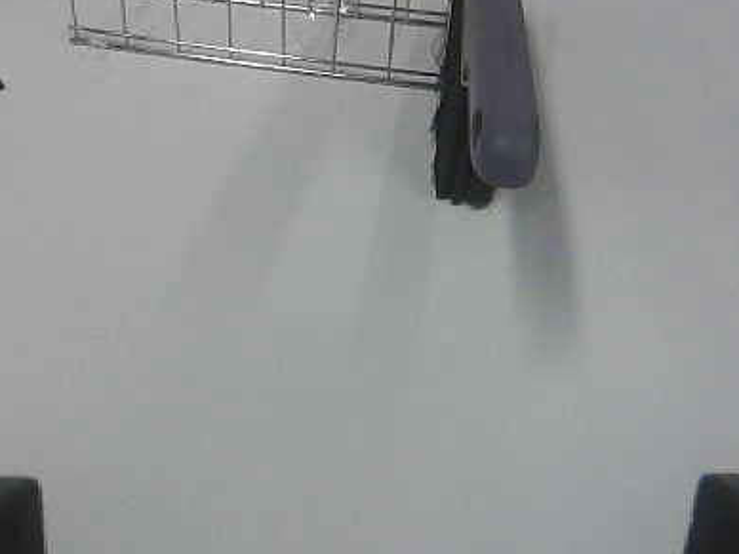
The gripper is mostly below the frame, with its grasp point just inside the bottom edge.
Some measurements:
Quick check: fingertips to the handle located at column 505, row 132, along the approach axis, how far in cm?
The handle: 27.7 cm.
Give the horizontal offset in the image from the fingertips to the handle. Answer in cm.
Probably 6.2 cm to the right.
